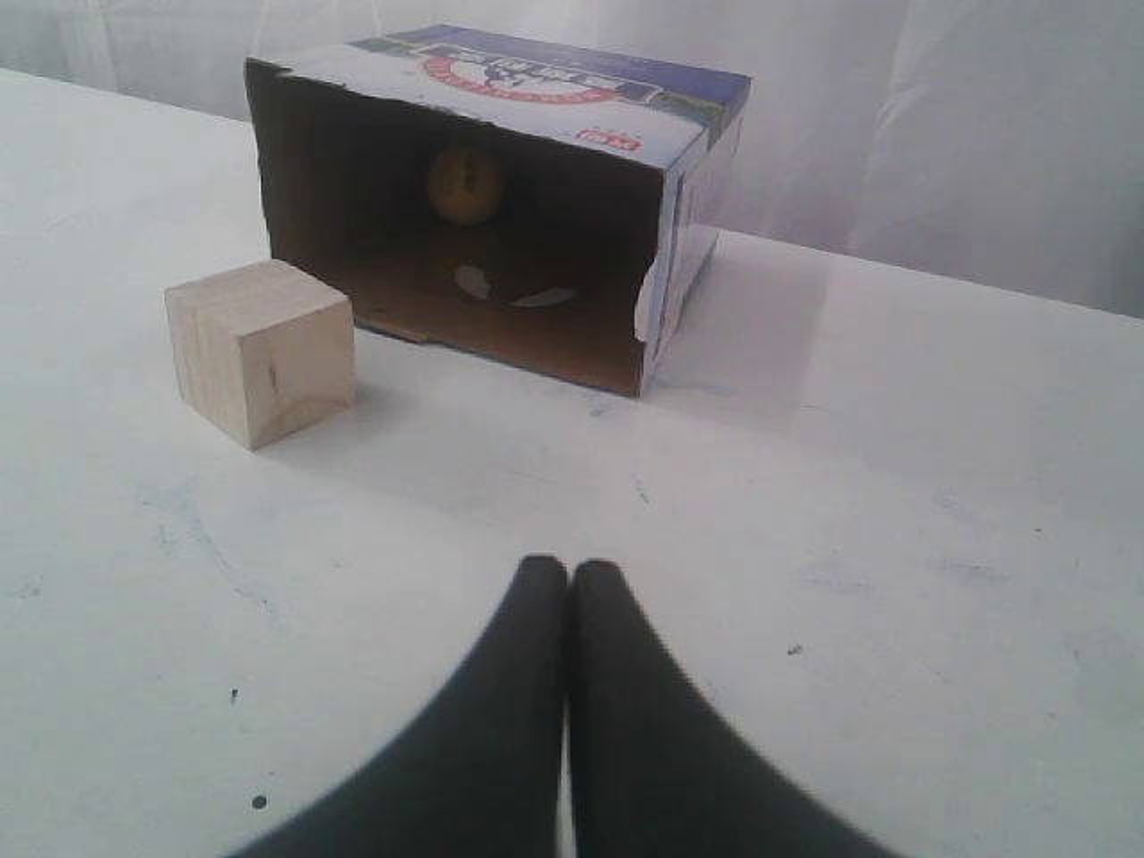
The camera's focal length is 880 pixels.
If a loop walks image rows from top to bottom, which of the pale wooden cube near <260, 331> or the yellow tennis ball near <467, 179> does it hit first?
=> the yellow tennis ball
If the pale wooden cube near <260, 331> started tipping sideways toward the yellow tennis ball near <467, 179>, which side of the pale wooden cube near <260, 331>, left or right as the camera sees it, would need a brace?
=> right
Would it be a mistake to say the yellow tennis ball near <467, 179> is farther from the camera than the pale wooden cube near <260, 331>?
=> no
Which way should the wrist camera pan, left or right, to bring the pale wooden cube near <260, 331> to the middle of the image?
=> left
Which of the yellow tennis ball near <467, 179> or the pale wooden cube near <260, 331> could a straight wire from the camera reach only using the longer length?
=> the yellow tennis ball
